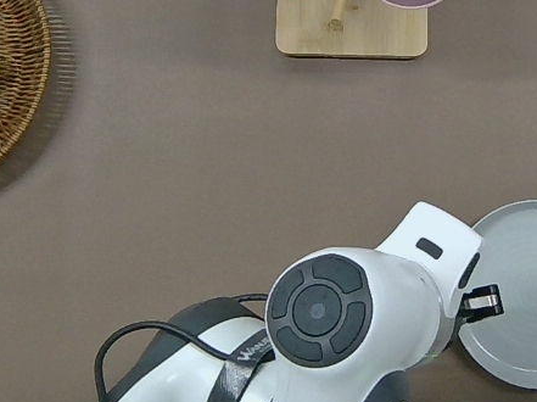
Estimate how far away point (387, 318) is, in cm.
52.6
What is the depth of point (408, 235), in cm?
66.1
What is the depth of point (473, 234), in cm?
65.4
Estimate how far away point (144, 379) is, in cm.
55.7
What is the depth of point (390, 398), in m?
0.548
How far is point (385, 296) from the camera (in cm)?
52.8
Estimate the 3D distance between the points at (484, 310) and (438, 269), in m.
0.134
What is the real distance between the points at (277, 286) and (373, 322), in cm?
6.5
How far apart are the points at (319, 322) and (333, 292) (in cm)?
1.9
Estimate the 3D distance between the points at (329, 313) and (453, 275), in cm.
15.5
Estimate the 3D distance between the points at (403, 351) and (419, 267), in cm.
8.6
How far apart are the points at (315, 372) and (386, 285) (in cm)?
6.8
